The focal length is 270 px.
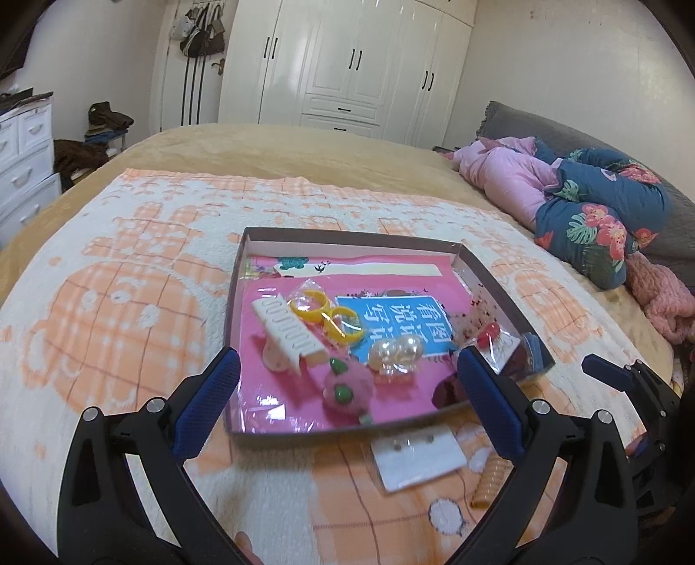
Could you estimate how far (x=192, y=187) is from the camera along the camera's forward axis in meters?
0.425

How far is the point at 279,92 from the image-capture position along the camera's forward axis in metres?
1.965

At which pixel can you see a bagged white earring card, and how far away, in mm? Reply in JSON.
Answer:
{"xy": [416, 456], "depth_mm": 149}

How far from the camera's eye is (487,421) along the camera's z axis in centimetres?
7.6

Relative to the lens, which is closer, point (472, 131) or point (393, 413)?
point (393, 413)

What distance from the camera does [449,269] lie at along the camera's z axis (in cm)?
37.3

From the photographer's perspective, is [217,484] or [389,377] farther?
[389,377]

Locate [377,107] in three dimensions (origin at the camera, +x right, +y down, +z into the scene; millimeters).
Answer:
(300, -1661, 2239)

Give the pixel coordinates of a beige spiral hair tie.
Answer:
[488, 480]

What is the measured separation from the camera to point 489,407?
77 mm

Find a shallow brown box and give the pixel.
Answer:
(278, 427)

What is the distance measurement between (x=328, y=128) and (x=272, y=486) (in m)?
2.671

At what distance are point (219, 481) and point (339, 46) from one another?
278.4 centimetres

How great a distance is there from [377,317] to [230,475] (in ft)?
0.639

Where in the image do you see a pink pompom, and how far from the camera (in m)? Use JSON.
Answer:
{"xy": [347, 386], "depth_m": 0.165}

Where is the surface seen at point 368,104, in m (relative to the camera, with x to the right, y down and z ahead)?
(0.209, -1.667, 2.215)

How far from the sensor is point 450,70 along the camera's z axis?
205.4 centimetres

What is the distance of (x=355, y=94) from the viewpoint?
212.0 centimetres

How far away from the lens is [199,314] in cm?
21.7

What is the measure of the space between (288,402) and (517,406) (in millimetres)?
156

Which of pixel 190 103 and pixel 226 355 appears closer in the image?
pixel 226 355
